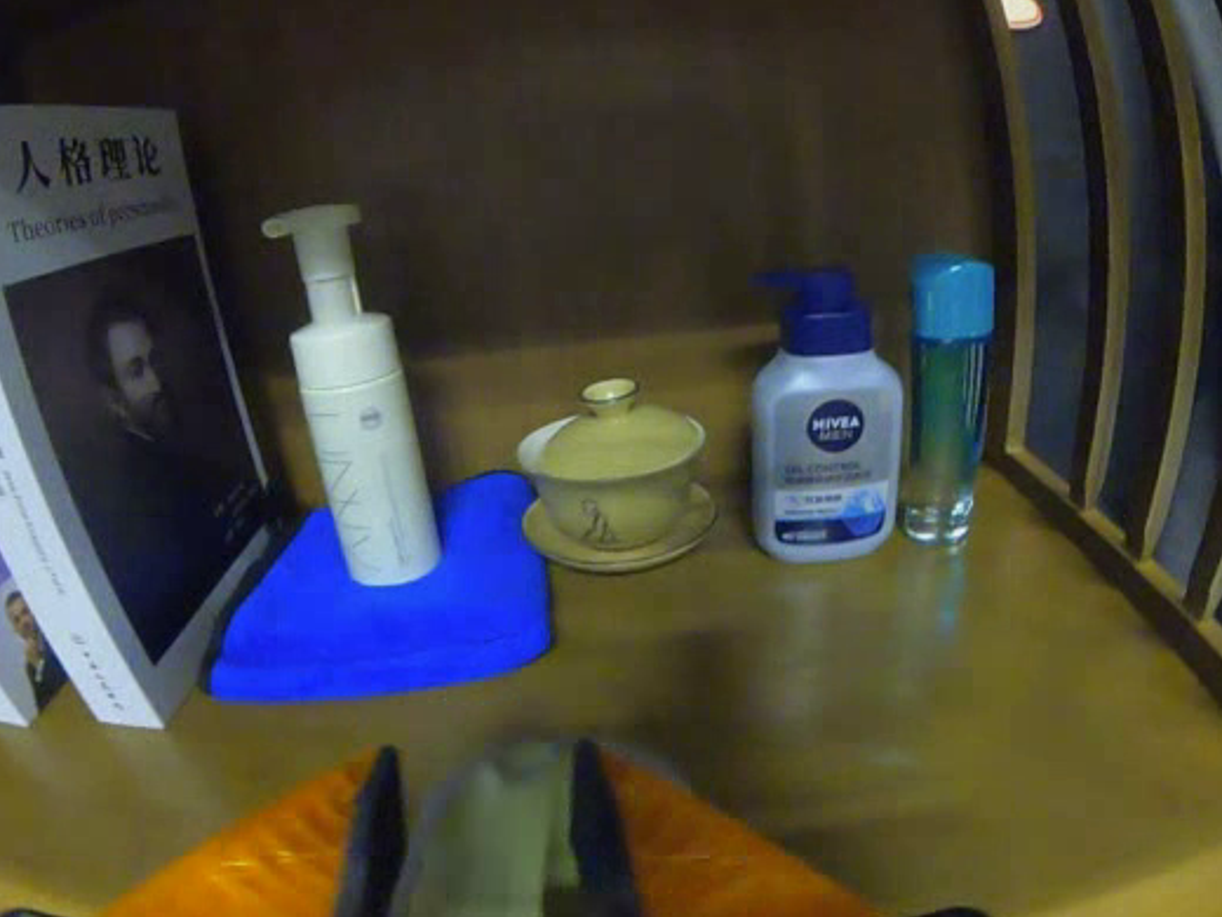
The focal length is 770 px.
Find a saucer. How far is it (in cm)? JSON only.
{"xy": [687, 532], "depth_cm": 32.8}
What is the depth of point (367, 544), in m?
0.319
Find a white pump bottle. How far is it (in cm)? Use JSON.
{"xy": [353, 396], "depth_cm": 29.7}
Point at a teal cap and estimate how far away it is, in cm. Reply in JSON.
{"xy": [948, 278], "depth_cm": 25.5}
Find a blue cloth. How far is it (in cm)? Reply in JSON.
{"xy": [332, 638], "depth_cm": 28.0}
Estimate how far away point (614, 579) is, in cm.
32.8
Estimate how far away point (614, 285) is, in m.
0.362
